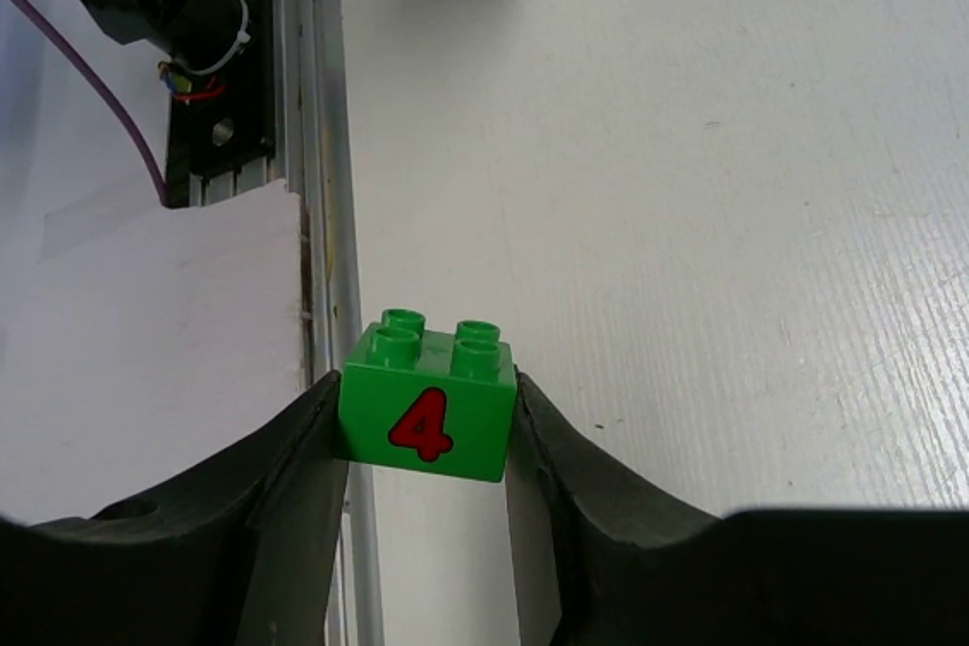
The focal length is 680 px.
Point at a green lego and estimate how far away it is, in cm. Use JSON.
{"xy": [428, 397], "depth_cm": 12.2}
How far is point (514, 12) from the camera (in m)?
0.38
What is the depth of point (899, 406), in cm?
25.5
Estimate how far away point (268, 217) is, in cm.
43.3
